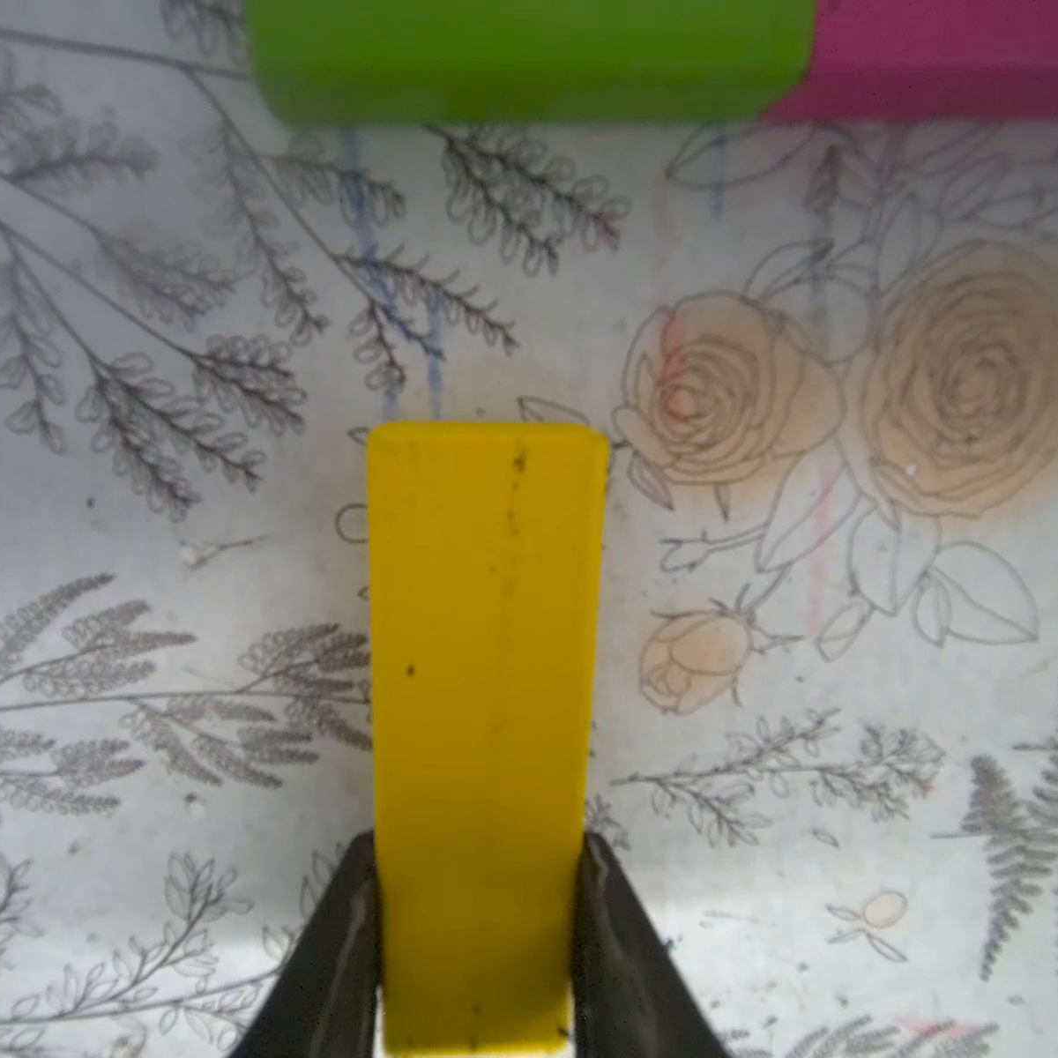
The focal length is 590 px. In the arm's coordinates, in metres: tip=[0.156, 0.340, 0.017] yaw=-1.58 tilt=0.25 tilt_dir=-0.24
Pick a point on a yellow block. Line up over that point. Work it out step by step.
Yellow block: at (495, 887)
Going straight down, the gripper lands at: (481, 867)
Gap right in the image ≈ 0.002 m
Gap up in the image ≈ 0.006 m, ignoring height (the point only appears below the landing spot because of the viewpoint)
Image right, in the arm's axes = (cos(yaw), sin(yaw)) = (cos(-1.58), sin(-1.58)) = (-0.009, -1.000)
Image up, in the arm's axes = (-sin(yaw), cos(yaw)) = (1.000, -0.009)
Move = gap right × image right + gap up × image up = 0.002 × (-0.009, -1.000) + 0.006 × (1.000, -0.009) = (0.006, -0.002) m
New position = tip + move = (0.156, 0.340) + (0.006, -0.002) = (0.162, 0.338) m
Distance to move = √(0.006² + (-0.002)²) = 0.006 m
Lined up before moving (within 0.02 m)? 0.006 < 0.02, so yes
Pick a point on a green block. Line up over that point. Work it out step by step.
Green block: at (347, 60)
Going straight down, the gripper lands at: (481, 867)
Gap right in the image ≈ -0.015 m
Gap up in the image ≈ 0.101 m
Image right, in the arm's axes = (cos(yaw), sin(yaw)) = (cos(-1.58), sin(-1.58)) = (-0.009, -1.000)
Image up, in the arm's axes = (-sin(yaw), cos(yaw)) = (1.000, -0.009)
Move = gap right × image right + gap up × image up = -0.015 × (-0.009, -1.000) + 0.101 × (1.000, -0.009) = (0.101, 0.014) m
New position = tip + move = (0.156, 0.340) + (0.101, 0.014) = (0.257, 0.354) m
Distance to move = √(0.101² + 0.014²) = 0.102 m
Lined up before moving (within 0.02 m)? 0.102 ≥ 0.02, so no
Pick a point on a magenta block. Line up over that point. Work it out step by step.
Magenta block: at (905, 60)
Going straight down, the gripper lands at: (481, 867)
Gap right in the image ≈ 0.047 m
Gap up in the image ≈ 0.103 m
Image right, in the arm's axes = (cos(yaw), sin(yaw)) = (cos(-1.58), sin(-1.58)) = (-0.009, -1.000)
Image up, in the arm's axes = (-sin(yaw), cos(yaw)) = (1.000, -0.009)
Move = gap right × image right + gap up × image up = 0.047 × (-0.009, -1.000) + 0.103 × (1.000, -0.009) = (0.103, -0.048) m
New position = tip + move = (0.156, 0.340) + (0.103, -0.048) = (0.259, 0.292) m
Distance to move = √(0.103² + (-0.048)²) = 0.114 m
Lined up before moving (within 0.02 m)? 0.114 ≥ 0.02, so no
